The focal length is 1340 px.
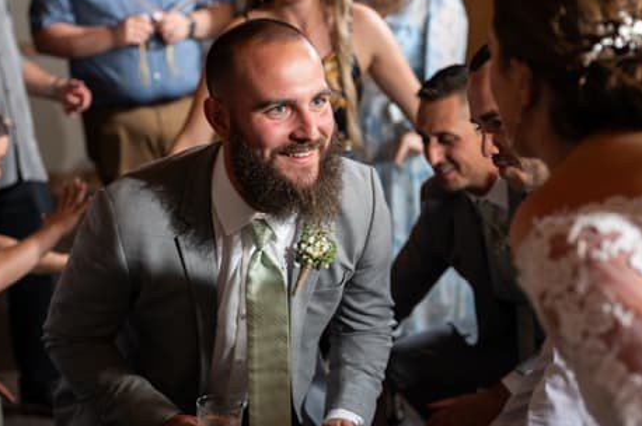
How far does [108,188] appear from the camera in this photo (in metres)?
2.74

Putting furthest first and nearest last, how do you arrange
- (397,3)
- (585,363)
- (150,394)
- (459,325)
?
(397,3)
(459,325)
(150,394)
(585,363)

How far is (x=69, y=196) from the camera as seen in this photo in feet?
11.6

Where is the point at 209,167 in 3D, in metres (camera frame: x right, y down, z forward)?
(-0.24, -0.10, 2.83)

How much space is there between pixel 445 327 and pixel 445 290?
882mm

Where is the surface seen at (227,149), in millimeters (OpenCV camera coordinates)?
(-195, -133, 2798)

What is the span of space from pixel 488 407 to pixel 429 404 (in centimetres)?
39

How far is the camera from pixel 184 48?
5.05 metres

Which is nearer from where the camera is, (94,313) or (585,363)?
(585,363)

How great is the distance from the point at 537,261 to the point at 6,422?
340cm

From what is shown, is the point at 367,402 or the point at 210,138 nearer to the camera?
the point at 367,402

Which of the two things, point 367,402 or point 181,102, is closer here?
point 367,402

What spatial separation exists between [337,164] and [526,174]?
598 millimetres

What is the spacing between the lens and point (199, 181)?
280 centimetres

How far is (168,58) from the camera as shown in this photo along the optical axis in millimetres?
5007

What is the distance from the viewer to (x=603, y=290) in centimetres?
160

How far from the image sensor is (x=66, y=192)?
138 inches

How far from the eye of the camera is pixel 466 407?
3.16 metres

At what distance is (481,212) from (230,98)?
3.15 ft

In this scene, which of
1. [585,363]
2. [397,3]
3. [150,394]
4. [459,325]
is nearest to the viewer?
[585,363]

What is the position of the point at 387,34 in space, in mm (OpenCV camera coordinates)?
(215, -578, 4373)

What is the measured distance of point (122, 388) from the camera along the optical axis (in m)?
2.66

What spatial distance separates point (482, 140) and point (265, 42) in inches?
29.1
